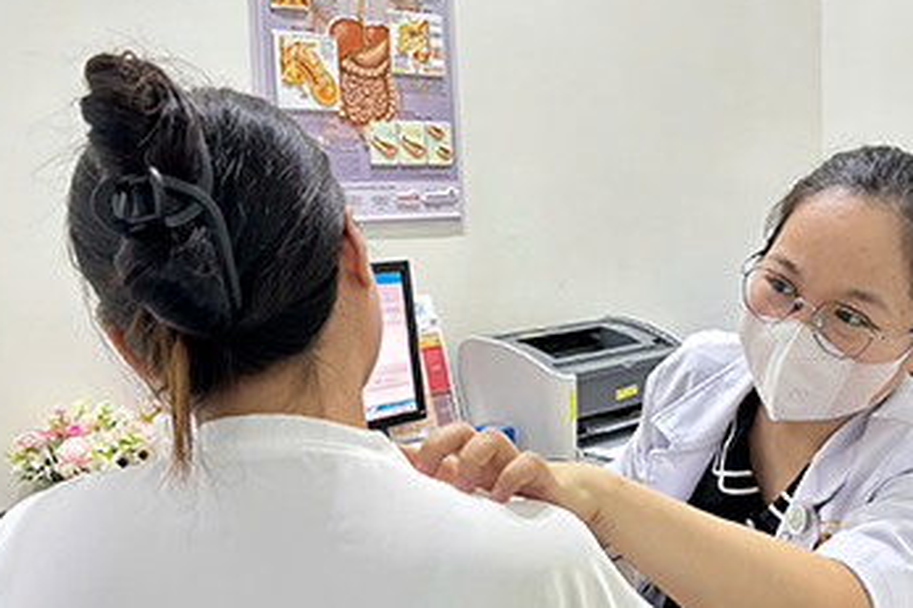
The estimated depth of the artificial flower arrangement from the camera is 52.0 inches.
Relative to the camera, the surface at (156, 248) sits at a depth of 23.8 inches.
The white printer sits 63.1 inches from the camera.
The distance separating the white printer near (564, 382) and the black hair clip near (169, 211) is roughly 40.7 inches.
